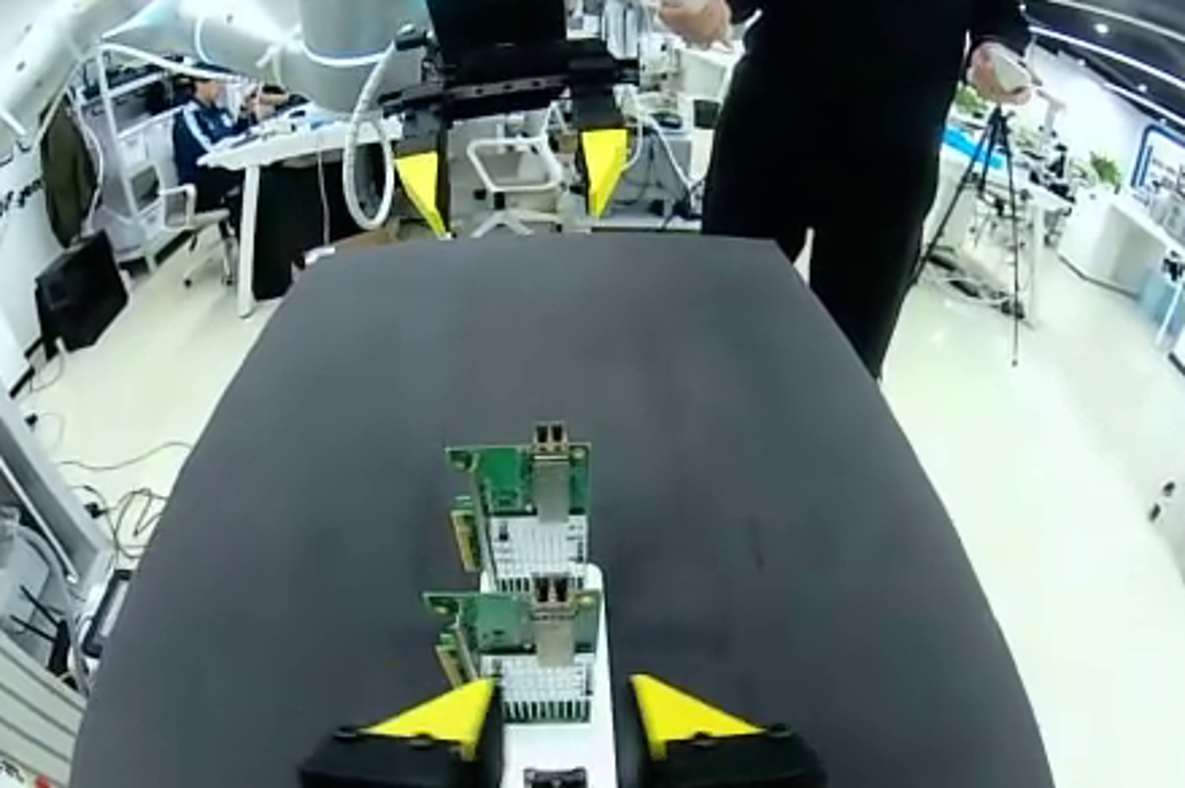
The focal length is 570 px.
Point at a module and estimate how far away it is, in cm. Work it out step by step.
Pixel: (522, 522)
Edge pixels: (454, 510), (586, 504)
Size in the image = √((586 - 454)² + (510 - 504)²) = 132 px
Real size ≈ 6.6 cm
Distance = focal length × real size / size in the image = 570 × 6.6 / 132 = 28.5 cm
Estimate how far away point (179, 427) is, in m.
1.674
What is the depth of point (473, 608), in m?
0.205
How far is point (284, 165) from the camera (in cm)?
190.1
